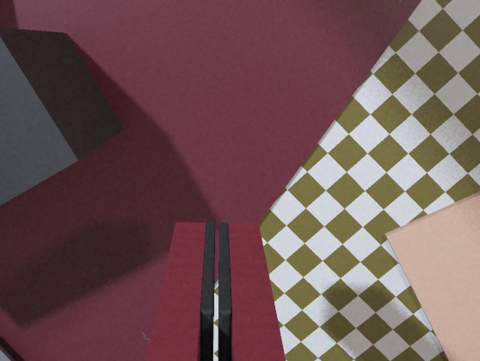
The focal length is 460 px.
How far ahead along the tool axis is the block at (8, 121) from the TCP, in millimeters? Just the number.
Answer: 16
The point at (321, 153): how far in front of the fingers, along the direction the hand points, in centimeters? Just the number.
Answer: 5.9
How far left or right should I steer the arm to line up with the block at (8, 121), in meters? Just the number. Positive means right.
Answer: -0.056
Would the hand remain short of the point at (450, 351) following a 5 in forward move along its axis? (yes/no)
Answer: no
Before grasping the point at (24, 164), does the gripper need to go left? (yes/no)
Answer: yes
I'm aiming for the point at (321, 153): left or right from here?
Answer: right
